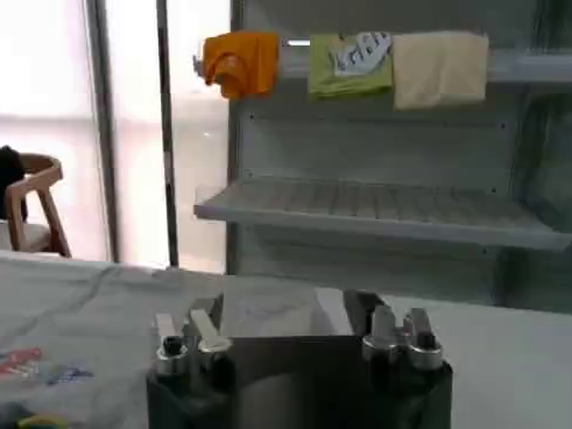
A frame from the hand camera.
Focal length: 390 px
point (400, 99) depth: 85 centimeters
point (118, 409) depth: 26 centimeters
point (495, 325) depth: 38 centimeters
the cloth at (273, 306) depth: 40 centimeters
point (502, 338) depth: 36 centimeters
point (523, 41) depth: 113 centimeters
